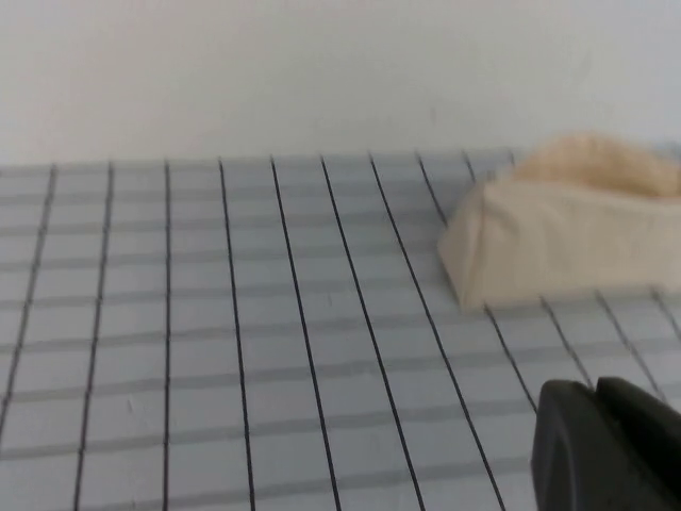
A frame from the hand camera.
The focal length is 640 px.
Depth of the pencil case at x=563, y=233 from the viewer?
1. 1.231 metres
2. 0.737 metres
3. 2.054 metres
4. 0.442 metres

4

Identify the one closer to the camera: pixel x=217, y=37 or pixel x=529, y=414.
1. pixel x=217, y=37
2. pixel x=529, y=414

2

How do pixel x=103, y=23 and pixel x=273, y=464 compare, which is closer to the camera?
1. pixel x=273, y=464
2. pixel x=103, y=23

1

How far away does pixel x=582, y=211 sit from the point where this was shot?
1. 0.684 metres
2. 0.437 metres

2

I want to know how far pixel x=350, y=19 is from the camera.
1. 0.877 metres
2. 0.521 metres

2

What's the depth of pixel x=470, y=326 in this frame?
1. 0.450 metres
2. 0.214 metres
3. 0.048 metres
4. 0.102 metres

1

